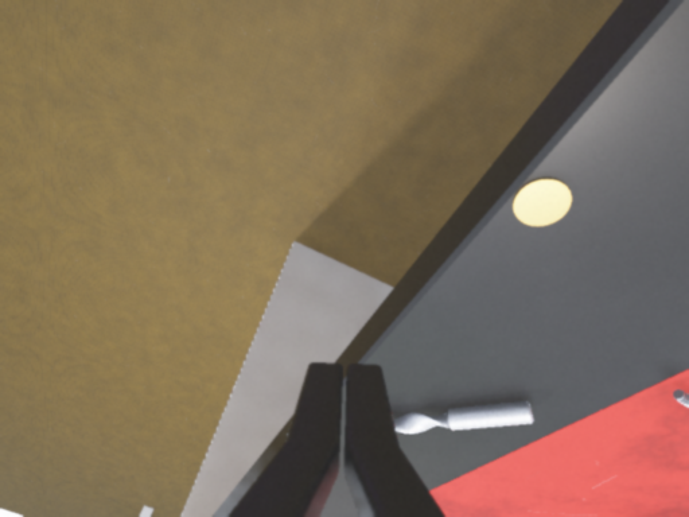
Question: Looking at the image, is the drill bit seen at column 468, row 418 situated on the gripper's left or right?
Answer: right

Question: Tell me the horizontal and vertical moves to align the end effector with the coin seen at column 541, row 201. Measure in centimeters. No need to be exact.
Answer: 7 cm right; 4 cm up

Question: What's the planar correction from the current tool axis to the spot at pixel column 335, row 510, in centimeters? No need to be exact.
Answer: 1 cm left; 22 cm down

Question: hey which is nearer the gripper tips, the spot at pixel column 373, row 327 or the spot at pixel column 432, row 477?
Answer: the spot at pixel column 373, row 327

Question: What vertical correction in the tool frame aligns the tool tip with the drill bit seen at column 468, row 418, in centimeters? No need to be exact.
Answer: 7 cm down

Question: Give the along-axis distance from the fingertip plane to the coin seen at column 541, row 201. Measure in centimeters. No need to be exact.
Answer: 4 cm

